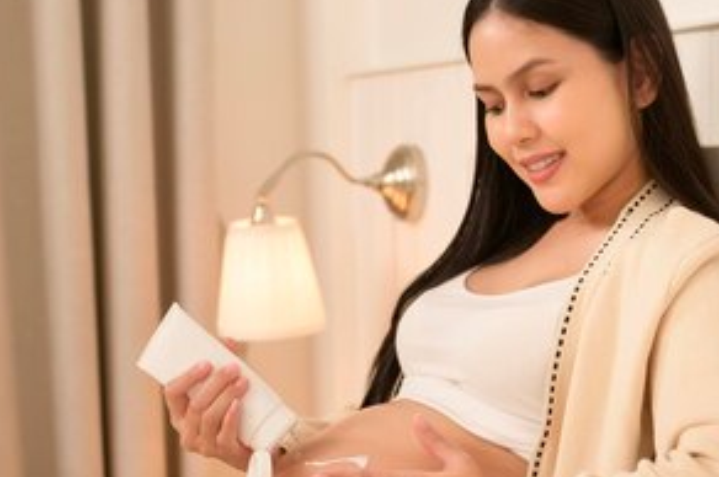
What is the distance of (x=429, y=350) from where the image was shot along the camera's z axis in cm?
151

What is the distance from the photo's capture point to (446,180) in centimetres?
205

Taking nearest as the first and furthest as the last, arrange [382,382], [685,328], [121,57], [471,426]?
[685,328] → [471,426] → [382,382] → [121,57]

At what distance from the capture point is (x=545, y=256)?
1486 millimetres

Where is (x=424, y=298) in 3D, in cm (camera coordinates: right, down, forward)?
(8, 8, 159)

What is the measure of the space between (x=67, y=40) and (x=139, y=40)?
0.12m

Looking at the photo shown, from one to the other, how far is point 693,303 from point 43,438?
4.89ft

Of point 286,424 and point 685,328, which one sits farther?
point 286,424

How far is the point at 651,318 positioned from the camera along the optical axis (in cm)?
121

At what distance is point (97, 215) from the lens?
234 centimetres

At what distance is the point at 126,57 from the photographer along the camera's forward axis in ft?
7.34

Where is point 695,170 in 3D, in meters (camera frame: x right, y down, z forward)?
(0.36, -0.07, 1.36)

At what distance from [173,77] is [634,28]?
119cm

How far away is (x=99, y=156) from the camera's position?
2.33m

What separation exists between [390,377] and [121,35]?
89 centimetres

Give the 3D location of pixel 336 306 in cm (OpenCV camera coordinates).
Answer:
(-5, 13, 248)

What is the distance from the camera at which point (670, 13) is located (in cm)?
162

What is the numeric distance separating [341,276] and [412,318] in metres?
0.89

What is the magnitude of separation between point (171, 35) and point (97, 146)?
243mm

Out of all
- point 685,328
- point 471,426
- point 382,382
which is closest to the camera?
point 685,328

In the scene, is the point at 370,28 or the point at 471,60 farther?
the point at 370,28

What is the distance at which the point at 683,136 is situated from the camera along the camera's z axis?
1361 mm
